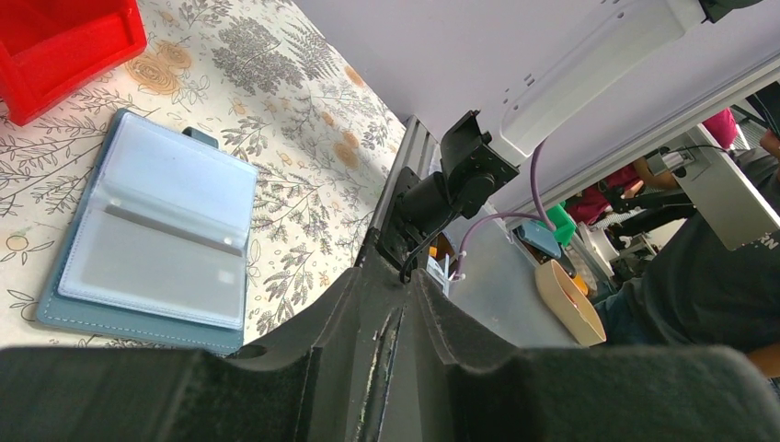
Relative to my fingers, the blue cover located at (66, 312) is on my left.
